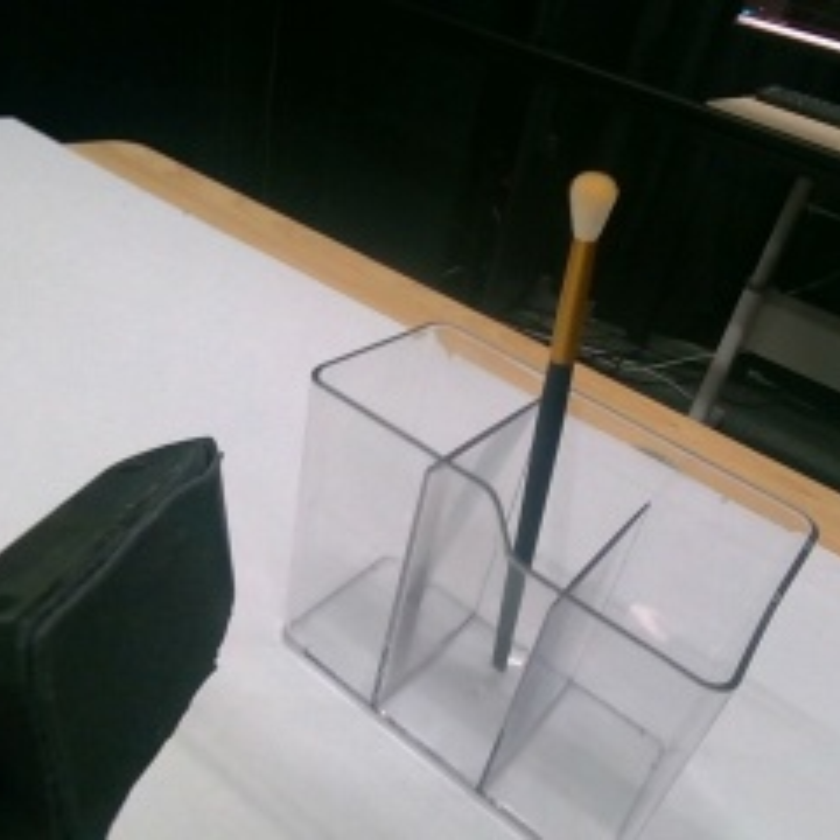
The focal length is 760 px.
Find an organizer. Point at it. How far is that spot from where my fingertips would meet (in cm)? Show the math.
Where the fingertips would meet: at (559, 464), depth ~ 11.2 cm
Organizer: at (565, 729), depth ~ 19.1 cm
Ahead = object depth - fingertip depth = 19.1 - 11.2 = 7.9 cm
Right of the fingertips ~ 0.8 cm
Down from the fingertips ~ 7.2 cm
Distance = sqrt(ahead**2 + right**2 + down**2) = sqrt(7.9**2 + 0.8**2 + 7.2**2) = 10.7 cm
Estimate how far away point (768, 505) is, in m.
0.203
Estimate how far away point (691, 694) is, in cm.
16.8
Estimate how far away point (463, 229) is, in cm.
167.9
